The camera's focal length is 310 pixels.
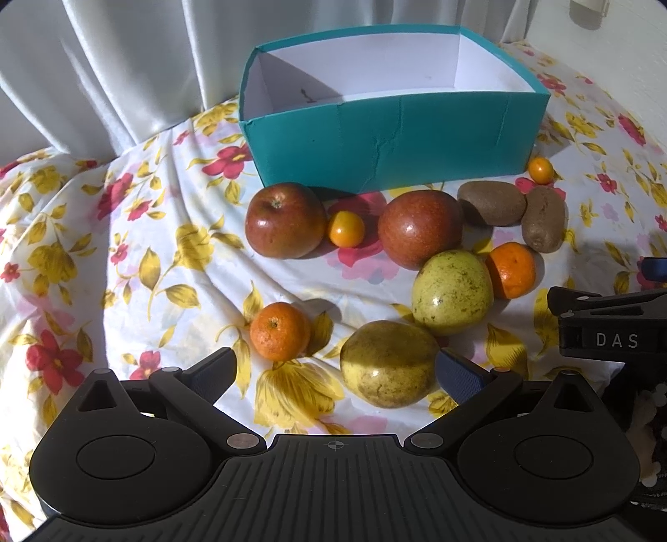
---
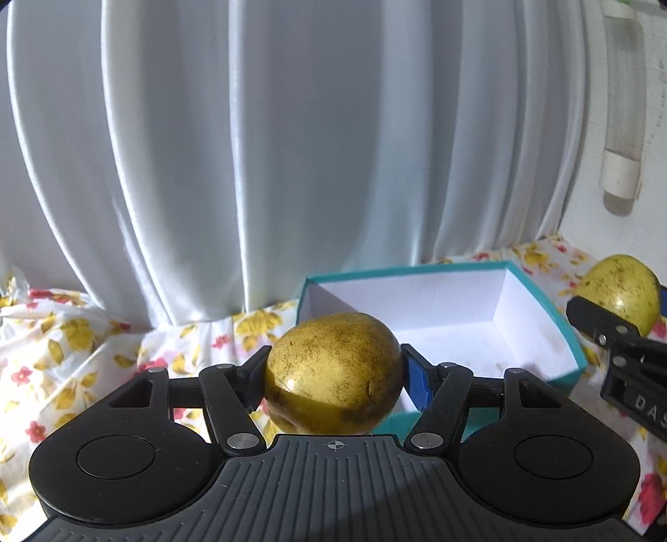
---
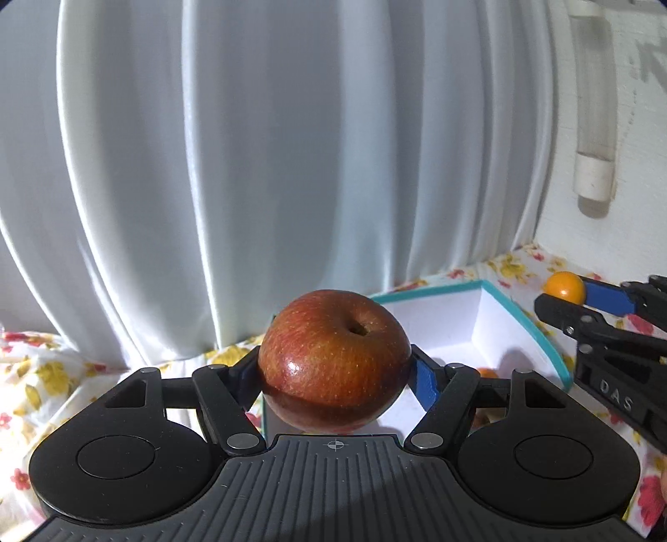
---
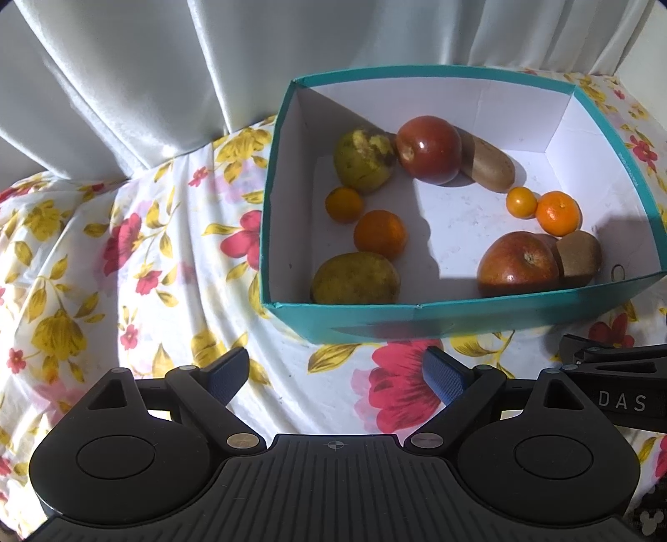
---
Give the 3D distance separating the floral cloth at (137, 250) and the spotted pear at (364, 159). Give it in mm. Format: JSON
{"estimate_mm": 278}

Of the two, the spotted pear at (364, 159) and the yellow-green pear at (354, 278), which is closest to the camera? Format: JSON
{"estimate": "yellow-green pear"}

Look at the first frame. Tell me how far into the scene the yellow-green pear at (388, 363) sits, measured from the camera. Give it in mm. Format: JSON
{"estimate_mm": 168}

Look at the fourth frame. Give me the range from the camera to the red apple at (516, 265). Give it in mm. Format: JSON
{"estimate_mm": 194}

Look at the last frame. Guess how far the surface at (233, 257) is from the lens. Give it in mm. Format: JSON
{"estimate_mm": 290}

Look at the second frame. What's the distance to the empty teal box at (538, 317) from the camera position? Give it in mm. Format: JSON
{"estimate_mm": 318}

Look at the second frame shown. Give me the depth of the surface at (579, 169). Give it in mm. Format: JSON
{"estimate_mm": 516}

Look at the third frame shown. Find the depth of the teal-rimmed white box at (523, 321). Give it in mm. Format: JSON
{"estimate_mm": 305}

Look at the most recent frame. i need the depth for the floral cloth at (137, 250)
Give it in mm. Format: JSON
{"estimate_mm": 320}

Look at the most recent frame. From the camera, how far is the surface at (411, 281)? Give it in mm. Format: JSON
{"estimate_mm": 254}

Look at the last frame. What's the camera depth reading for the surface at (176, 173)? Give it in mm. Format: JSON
{"estimate_mm": 355}

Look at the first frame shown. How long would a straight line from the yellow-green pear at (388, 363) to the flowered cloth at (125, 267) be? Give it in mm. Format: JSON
{"estimate_mm": 300}

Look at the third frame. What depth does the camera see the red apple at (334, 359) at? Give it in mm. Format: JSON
{"estimate_mm": 101}

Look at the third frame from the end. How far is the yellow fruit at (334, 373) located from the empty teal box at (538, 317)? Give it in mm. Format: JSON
{"estimate_mm": 329}

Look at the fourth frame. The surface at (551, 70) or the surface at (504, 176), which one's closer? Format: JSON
{"estimate": "surface at (504, 176)"}

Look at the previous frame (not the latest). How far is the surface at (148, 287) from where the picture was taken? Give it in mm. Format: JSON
{"estimate_mm": 373}

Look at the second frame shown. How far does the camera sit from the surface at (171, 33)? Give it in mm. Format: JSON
{"estimate_mm": 249}

